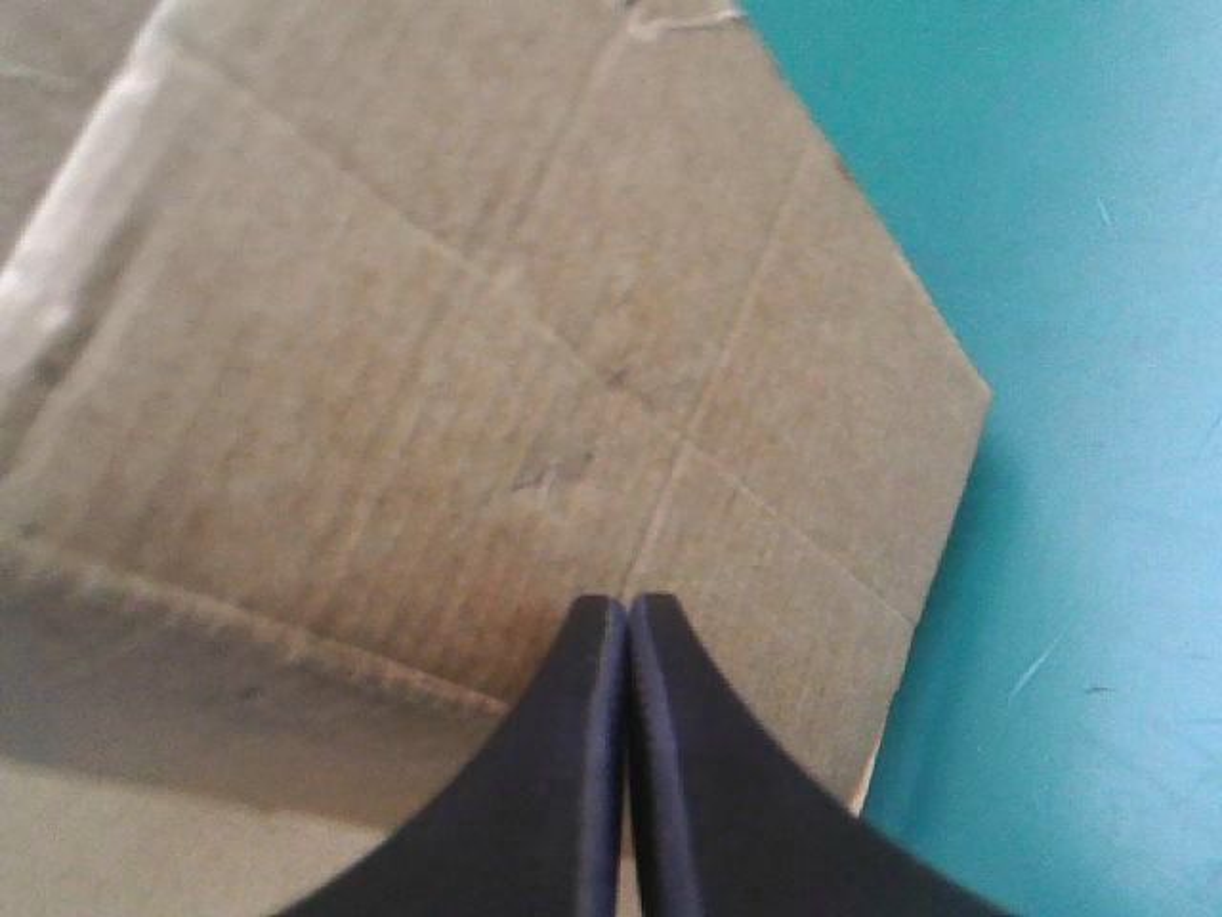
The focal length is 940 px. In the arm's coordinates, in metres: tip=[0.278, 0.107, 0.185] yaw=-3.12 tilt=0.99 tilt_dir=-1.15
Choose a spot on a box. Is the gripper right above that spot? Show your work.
Box: at (478, 383)
Going straight down, the gripper lands at: (876, 790)
Offset right in the image ≈ 0.000 m
Offset up in the image ≈ 0.025 m
Image right, in the arm's axes = (cos(yaw), sin(yaw)) = (cos(-3.12), sin(-3.12)) = (-1.000, -0.022)
Image up, in the arm's axes = (-sin(yaw), cos(yaw)) = (0.022, -1.000)
Move = offset right × image right + offset up × image up = 0.000 × (-1.000, -0.022) + 0.025 × (0.022, -1.000) = (0.001, -0.025) m
Goal = tip + move = (0.278, 0.107) + (0.001, -0.025) = (0.279, 0.082) m
Distance to move = √(0.001² + (-0.025)²) = 0.025 m
Lined up (within 0.02 m)? 0.025 ≥ 0.02, so no
